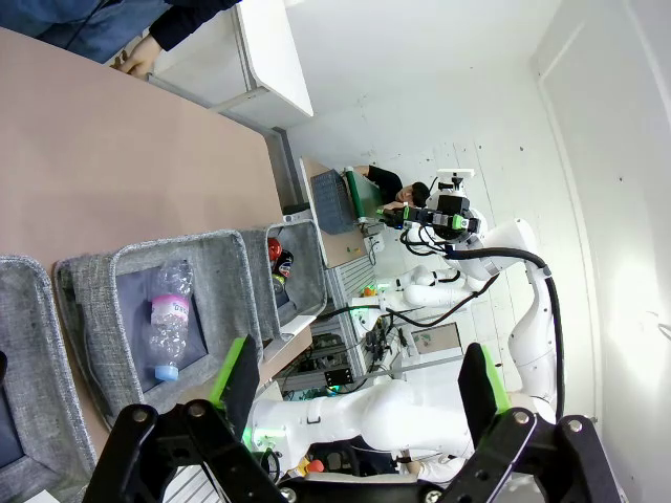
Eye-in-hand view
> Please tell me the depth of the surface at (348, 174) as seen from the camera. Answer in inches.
Approximately 81.6 in
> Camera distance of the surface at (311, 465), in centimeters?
Approximately 93.0 cm
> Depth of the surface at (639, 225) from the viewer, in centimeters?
Approximately 185.1 cm
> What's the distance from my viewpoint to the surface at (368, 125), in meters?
Approximately 3.372 m
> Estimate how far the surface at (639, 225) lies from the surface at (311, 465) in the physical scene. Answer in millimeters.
Approximately 2320 mm
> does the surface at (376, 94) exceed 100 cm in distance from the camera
Yes
